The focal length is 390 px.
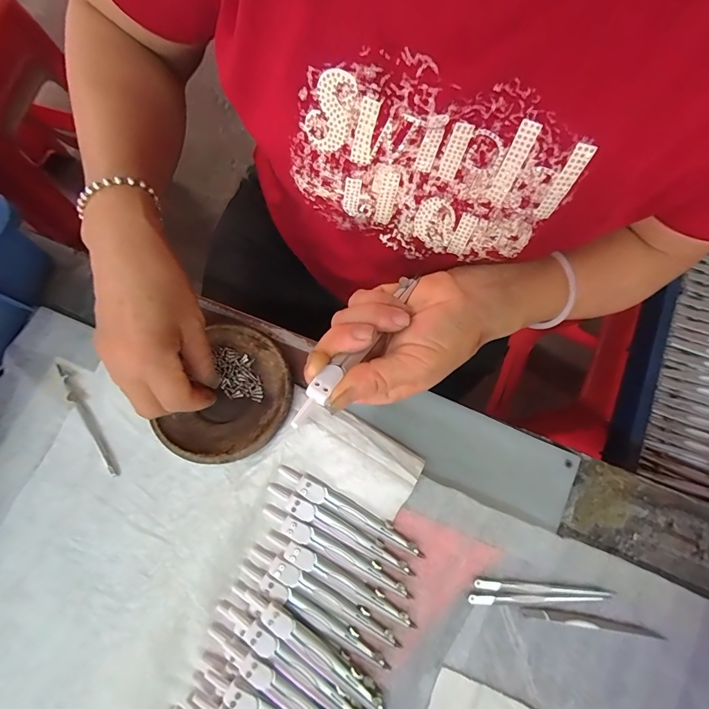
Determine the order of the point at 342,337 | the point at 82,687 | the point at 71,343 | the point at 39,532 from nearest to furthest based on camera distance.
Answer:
1. the point at 342,337
2. the point at 82,687
3. the point at 39,532
4. the point at 71,343

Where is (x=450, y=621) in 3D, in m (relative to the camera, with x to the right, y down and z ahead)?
(0.074, 0.206, 0.301)

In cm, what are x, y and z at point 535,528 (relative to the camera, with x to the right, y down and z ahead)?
(14.0, 13.5, 30.3)

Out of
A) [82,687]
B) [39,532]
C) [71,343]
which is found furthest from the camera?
[71,343]

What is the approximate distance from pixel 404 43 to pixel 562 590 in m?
0.38

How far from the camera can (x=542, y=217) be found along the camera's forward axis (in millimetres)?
227

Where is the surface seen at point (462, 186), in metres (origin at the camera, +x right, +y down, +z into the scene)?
(0.064, -0.099, 0.231)

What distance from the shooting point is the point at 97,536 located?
30.7cm

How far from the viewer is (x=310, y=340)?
350mm

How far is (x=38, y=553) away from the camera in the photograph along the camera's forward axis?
0.997 feet

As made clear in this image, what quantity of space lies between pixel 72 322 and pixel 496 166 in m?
0.36

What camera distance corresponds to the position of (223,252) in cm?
47.6

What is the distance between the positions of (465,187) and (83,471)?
0.35 m

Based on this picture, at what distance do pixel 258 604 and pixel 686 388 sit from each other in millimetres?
526

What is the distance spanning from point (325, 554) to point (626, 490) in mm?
255

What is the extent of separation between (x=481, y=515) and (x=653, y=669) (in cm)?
16.8

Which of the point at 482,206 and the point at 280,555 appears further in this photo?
the point at 280,555

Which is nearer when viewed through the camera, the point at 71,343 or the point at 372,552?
the point at 372,552

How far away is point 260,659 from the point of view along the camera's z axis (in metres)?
0.28

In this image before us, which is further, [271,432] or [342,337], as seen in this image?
[271,432]

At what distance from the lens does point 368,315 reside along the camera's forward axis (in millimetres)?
234

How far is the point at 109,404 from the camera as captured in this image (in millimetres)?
330

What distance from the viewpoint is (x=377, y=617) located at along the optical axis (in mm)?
298
